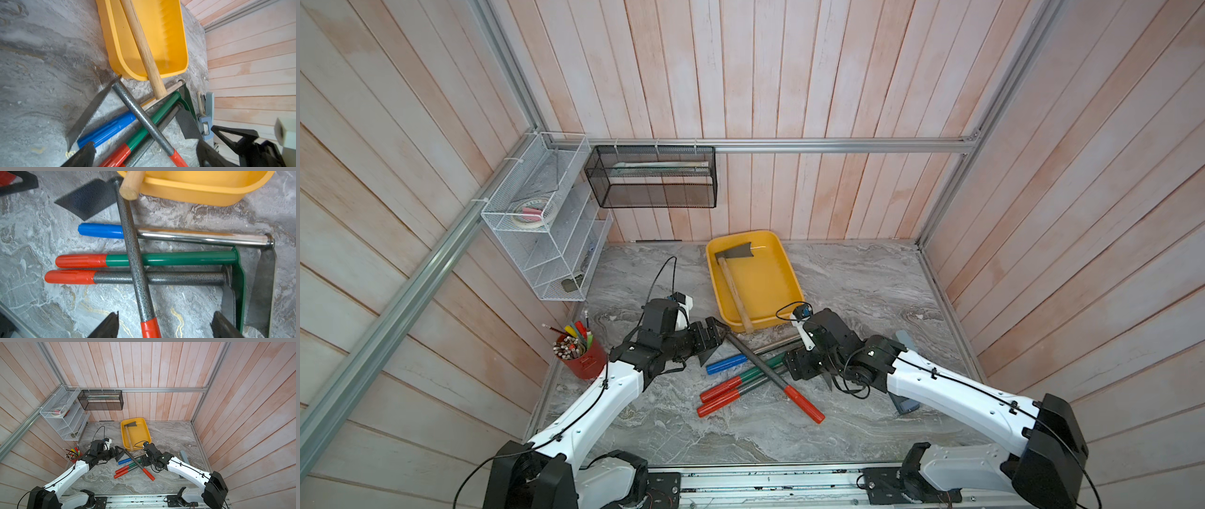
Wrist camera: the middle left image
Query: How far is the speckled hoe @ (133, 246) from the end effector fingertips?
Result: 5.3 inches
